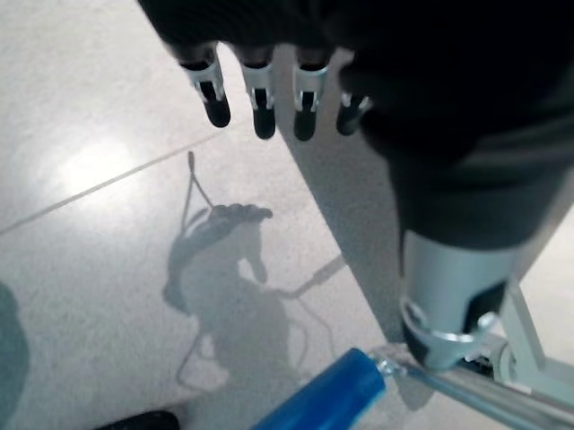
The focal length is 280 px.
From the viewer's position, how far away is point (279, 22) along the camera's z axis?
0.066 metres

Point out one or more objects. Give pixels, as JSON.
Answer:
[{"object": "blue grip", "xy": [322, 398]}]

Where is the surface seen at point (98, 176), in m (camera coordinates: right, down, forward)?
(-0.276, -0.079, 0.396)

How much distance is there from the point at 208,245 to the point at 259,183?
0.447 ft

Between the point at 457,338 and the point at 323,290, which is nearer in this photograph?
the point at 457,338

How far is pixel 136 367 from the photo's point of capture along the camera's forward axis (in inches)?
15.19

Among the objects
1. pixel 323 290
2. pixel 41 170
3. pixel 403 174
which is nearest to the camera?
pixel 403 174

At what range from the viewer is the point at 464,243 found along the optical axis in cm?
6.4

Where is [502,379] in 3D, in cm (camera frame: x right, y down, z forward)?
(35.4, 25.0, 46.6)

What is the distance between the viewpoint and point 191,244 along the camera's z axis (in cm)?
43.2

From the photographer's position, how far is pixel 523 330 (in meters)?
0.437

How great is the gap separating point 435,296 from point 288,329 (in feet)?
1.422

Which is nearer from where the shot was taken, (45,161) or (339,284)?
(45,161)

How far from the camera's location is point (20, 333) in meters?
0.342

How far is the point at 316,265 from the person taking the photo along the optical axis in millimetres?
514

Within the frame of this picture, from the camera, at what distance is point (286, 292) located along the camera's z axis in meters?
0.485

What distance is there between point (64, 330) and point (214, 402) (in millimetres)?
229

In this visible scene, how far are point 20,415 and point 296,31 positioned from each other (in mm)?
506
